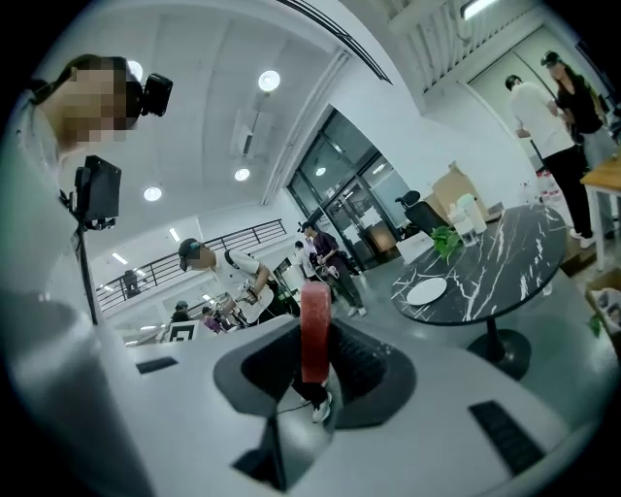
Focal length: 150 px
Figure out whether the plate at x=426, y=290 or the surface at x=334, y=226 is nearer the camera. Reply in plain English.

The plate at x=426, y=290 sits closer.

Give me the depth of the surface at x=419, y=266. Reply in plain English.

I'd estimate 2.3 feet.

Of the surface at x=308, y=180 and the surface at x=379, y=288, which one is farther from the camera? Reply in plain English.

The surface at x=308, y=180 is further away.

